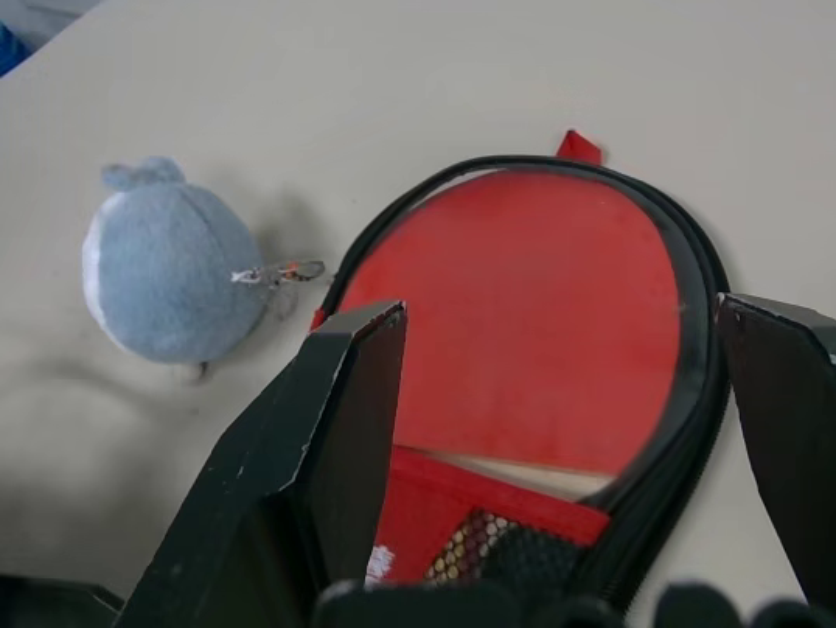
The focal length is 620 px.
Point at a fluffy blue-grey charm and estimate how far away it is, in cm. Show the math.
Location: (163, 247)
Opposite edges: (174, 163), (174, 362)
Size in the image = 362 - 163 = 199 px
Actual size: about 8.8 cm
Distance from the camera = focal length * actual size / size in the image = 620 * 8.8 / 199 = 27.4 cm
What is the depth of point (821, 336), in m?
0.075
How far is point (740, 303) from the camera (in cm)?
9.6
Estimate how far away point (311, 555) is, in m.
0.062
